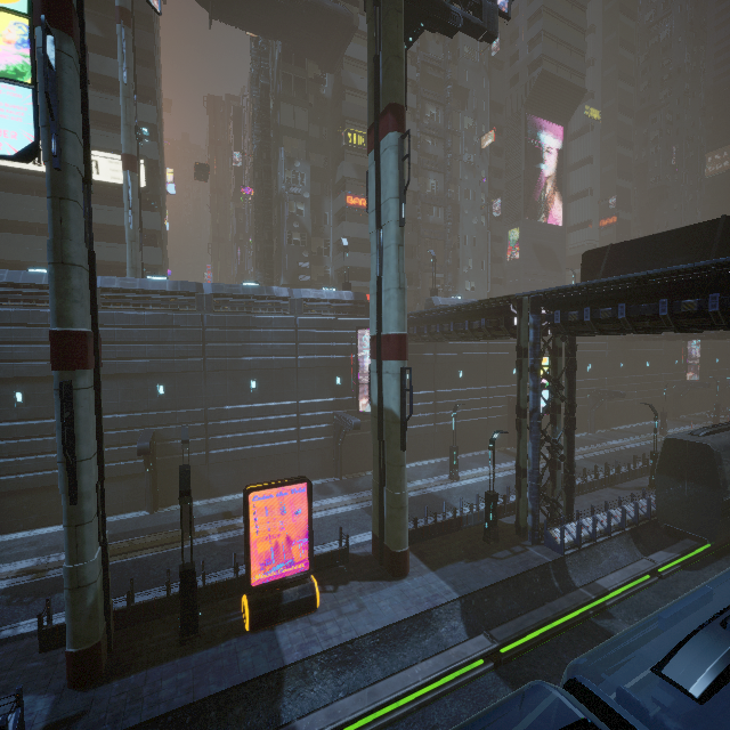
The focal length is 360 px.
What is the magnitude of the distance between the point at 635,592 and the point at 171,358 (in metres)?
26.6

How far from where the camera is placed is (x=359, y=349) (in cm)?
2797

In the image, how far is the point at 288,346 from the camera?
1005 inches

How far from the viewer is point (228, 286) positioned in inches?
965

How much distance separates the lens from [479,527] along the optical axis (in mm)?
19500

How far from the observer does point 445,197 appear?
44.5 metres

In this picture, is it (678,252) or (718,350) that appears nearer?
(678,252)

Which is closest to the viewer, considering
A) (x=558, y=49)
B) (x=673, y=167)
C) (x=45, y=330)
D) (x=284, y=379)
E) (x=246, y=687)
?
(x=246, y=687)

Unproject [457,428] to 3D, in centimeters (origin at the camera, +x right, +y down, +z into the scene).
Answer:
(827, 563, 3247)

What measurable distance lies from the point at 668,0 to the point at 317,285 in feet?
330

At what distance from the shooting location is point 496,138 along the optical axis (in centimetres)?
5188

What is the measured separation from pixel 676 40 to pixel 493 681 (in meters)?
114

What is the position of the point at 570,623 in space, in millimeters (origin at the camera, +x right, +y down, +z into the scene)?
(7822, 9815, 13867)

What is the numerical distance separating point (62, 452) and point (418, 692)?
12.5 metres

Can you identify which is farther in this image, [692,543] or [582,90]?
[582,90]

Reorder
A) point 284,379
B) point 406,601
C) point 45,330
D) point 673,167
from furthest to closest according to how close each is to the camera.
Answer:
point 673,167
point 284,379
point 45,330
point 406,601

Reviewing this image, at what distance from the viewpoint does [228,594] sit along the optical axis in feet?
46.5

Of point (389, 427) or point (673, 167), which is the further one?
point (673, 167)

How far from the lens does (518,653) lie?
12617 mm

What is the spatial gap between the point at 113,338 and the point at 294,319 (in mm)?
10751

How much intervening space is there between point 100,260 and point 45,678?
29.2 meters

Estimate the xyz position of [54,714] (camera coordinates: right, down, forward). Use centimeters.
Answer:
(-827, 930, 971)

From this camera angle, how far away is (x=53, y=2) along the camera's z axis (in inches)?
377
